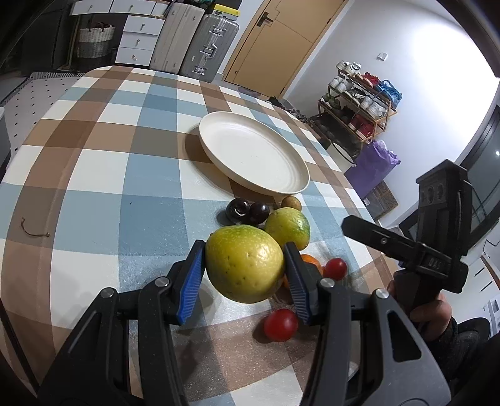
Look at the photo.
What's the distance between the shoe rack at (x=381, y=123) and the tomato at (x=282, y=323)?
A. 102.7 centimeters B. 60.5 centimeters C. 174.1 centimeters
C. 174.1 centimeters
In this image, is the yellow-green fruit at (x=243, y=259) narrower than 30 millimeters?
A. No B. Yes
A. No
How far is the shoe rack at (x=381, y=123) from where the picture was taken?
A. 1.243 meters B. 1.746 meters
A. 1.243 meters
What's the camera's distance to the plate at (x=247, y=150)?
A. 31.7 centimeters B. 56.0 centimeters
A. 31.7 centimeters
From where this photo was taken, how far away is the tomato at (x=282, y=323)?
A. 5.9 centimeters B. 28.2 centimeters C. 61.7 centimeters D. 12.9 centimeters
D. 12.9 centimeters
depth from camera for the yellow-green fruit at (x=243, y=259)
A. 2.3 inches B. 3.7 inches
B. 3.7 inches
